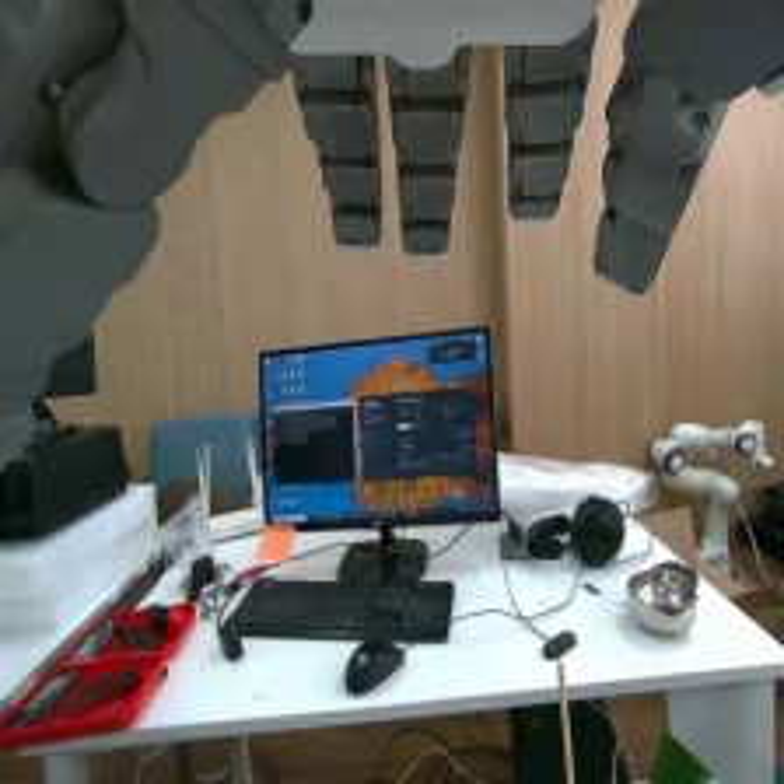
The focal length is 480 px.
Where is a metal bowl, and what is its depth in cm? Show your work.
Position in the image: (663, 600)
Edges: (628, 598), (694, 598)
Apparent size = 694 - 628 = 66 px
Physical size ~ 10.9 cm
Distance from the camera = focal length * physical size / apparent size = 480 * 10.9 / 66 = 79.3 cm
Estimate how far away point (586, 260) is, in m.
2.593
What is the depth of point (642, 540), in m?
1.101
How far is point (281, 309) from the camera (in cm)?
283.8
